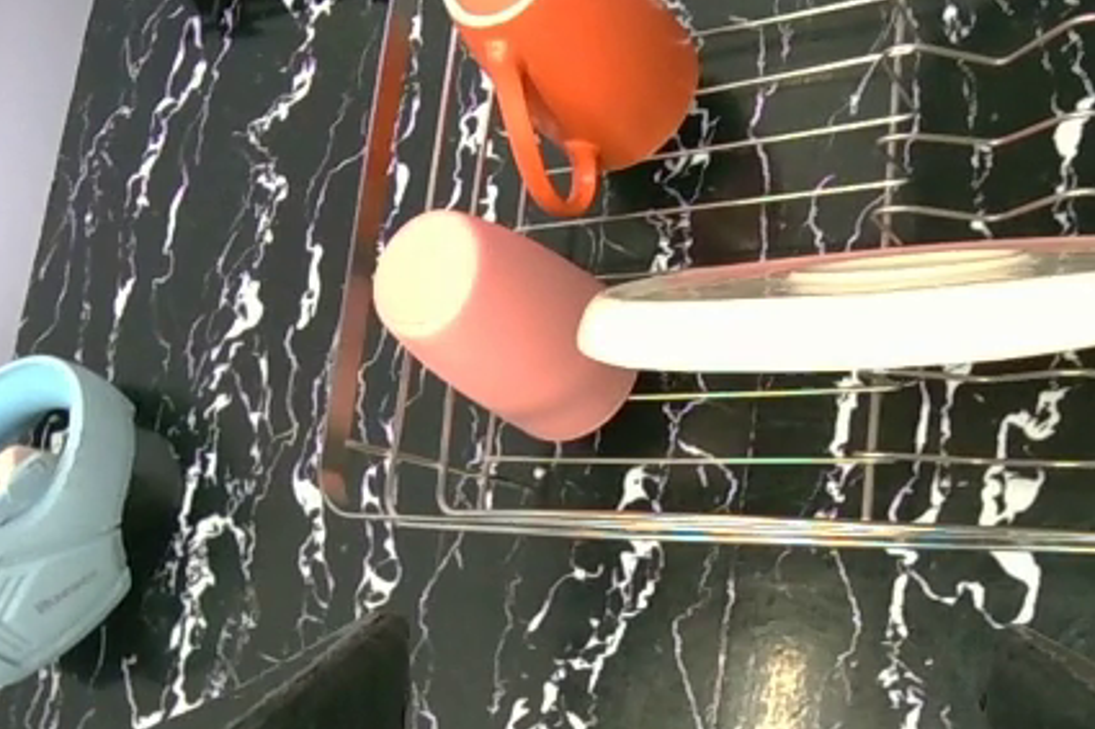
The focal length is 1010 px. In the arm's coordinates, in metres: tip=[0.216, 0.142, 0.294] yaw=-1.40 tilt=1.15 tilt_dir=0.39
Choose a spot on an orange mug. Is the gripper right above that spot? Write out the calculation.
Orange mug: pixel (588, 60)
Going straight down, the gripper lands at: (1014, 709)
Offset right in the image: about -0.132 m
Offset up in the image: about 0.265 m
Image right, in the arm's axes = (cos(yaw), sin(yaw)) = (cos(-1.40), sin(-1.40)) = (0.170, -0.985)
Image up, in the arm's axes = (-sin(yaw), cos(yaw)) = (0.985, 0.170)
Move = offset right * image right + offset up * image up = -0.132 * (0.170, -0.985) + 0.265 * (0.985, 0.170) = (0.239, 0.175) m
Target = tip + move = (0.216, 0.142) + (0.239, 0.175) = (0.455, 0.317) m
Distance to move = sqrt(0.239^2 + 0.175^2) = 0.296 m
Lined up (within 0.02 m)? 0.296 >= 0.02, so no
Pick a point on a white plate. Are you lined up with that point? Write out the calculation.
White plate: pixel (1006, 297)
Going straight down, the gripper lands at: (1014, 709)
Offset right in the image: about 0.039 m
Offset up in the image: about 0.080 m
Image right, in the arm's axes = (cos(yaw), sin(yaw)) = (cos(-1.40), sin(-1.40)) = (0.170, -0.985)
Image up, in the arm's axes = (-sin(yaw), cos(yaw)) = (0.985, 0.170)
Move = offset right * image right + offset up * image up = 0.039 * (0.170, -0.985) + 0.080 * (0.985, 0.170) = (0.085, -0.025) m
Target = tip + move = (0.216, 0.142) + (0.085, -0.025) = (0.301, 0.117) m
Distance to move = sqrt(0.085^2 + (-0.025)^2) = 0.089 m
Lined up (within 0.02 m)? 0.089 >= 0.02, so no
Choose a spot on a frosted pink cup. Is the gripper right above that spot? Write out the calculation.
Frosted pink cup: pixel (485, 305)
Going straight down, the gripper lands at: (1014, 709)
Offset right in the image: about -0.160 m
Offset up in the image: about 0.150 m
Image right, in the arm's axes = (cos(yaw), sin(yaw)) = (cos(-1.40), sin(-1.40)) = (0.170, -0.985)
Image up, in the arm's axes = (-sin(yaw), cos(yaw)) = (0.985, 0.170)
Move = offset right * image right + offset up * image up = -0.160 * (0.170, -0.985) + 0.150 * (0.985, 0.170) = (0.121, 0.183) m
Target = tip + move = (0.216, 0.142) + (0.121, 0.183) = (0.337, 0.325) m
Distance to move = sqrt(0.121^2 + 0.183^2) = 0.219 m
Lined up (within 0.02 m)? 0.219 >= 0.02, so no
